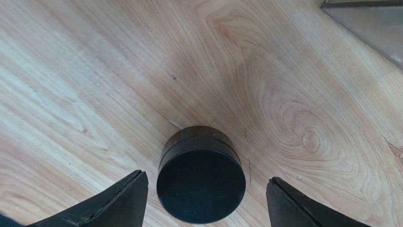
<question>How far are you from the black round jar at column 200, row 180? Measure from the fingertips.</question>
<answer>~13mm</answer>
